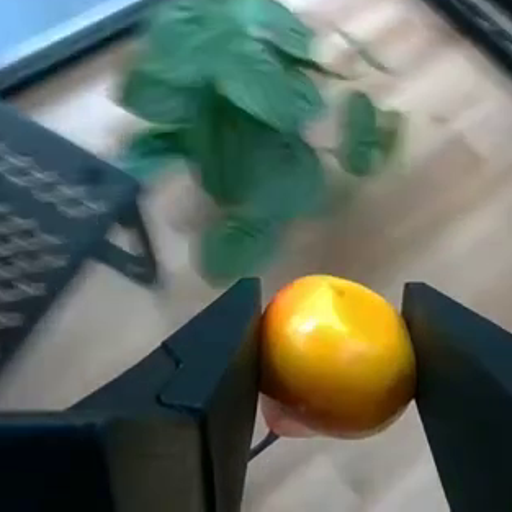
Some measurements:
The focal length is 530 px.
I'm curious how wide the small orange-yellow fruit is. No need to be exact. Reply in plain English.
The breadth of the small orange-yellow fruit is about 27 mm.
